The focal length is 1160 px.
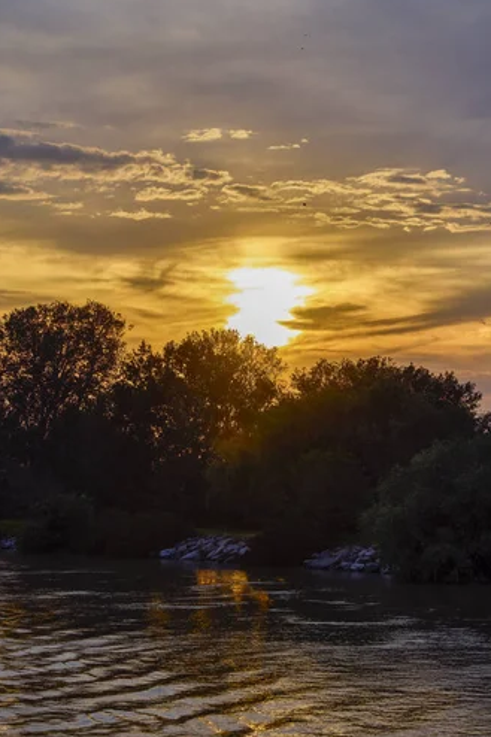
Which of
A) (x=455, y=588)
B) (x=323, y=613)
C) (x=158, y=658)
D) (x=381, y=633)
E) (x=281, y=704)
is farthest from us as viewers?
(x=455, y=588)

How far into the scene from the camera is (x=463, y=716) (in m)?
20.9

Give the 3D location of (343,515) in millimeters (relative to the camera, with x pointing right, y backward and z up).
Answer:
(6652, -78534, -9935)

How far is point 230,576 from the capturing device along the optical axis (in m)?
63.6

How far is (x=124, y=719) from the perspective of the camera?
20758 millimetres

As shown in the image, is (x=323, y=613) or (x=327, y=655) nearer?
(x=327, y=655)

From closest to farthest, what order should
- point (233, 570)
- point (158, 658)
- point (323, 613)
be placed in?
point (158, 658) < point (323, 613) < point (233, 570)

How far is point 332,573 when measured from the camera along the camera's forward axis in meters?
65.0

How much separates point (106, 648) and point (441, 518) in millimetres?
28825

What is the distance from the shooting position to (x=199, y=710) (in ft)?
71.5

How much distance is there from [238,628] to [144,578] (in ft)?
83.3

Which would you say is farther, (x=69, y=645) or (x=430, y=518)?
(x=430, y=518)

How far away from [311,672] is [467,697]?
189 inches

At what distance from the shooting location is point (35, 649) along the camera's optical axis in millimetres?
31046

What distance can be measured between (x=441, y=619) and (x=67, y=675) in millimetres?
16136

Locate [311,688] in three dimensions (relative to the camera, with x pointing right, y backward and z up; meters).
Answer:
(1.38, -24.39, -6.73)

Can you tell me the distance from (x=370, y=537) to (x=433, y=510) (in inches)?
173

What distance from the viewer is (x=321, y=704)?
22254 millimetres

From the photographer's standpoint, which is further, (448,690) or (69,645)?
(69,645)

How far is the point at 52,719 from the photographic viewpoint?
20759 mm

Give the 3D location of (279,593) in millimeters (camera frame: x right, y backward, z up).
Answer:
(1514, -51255, -9910)

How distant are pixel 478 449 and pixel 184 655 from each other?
3276 centimetres

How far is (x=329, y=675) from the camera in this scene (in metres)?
26.3
